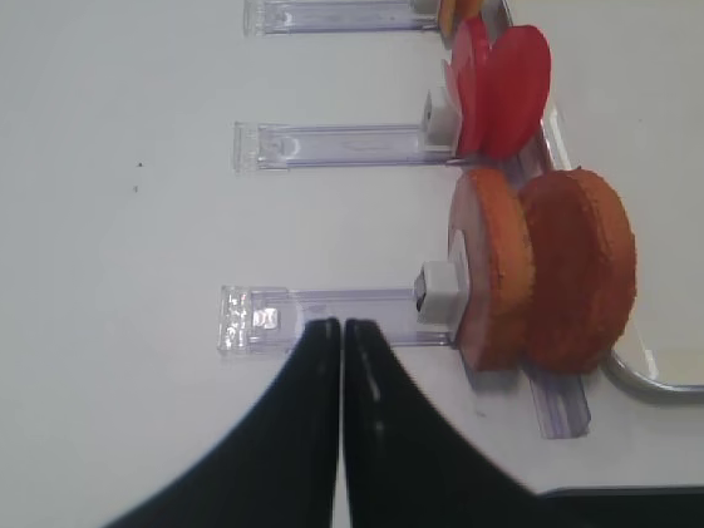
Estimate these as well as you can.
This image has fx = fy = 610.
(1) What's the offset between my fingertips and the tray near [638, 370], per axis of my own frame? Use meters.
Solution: right 0.160 m, down 0.133 m and forward 0.169 m
